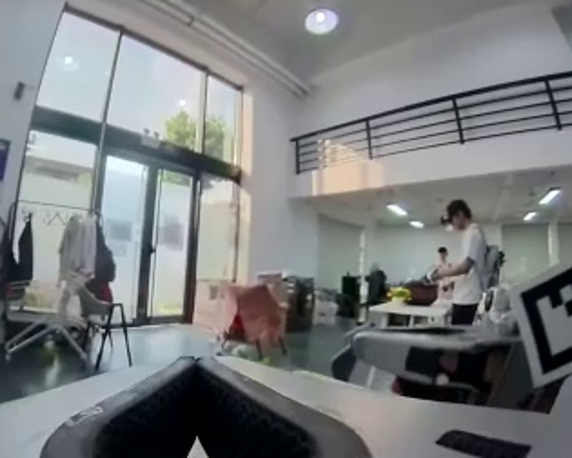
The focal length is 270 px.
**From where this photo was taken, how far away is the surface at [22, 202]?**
It's about 199.0 centimetres away.

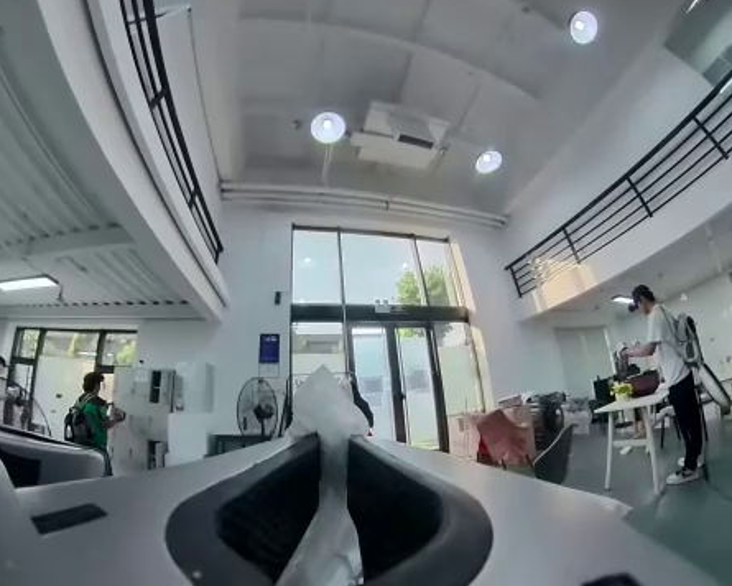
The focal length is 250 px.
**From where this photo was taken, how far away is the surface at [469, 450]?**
It's about 303.7 centimetres away.

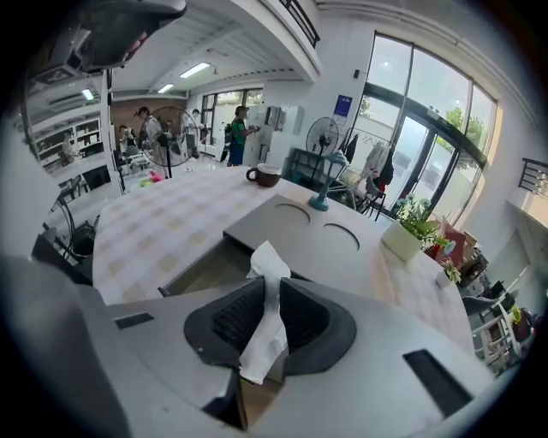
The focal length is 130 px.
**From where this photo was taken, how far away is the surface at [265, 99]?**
It's about 279.6 centimetres away.

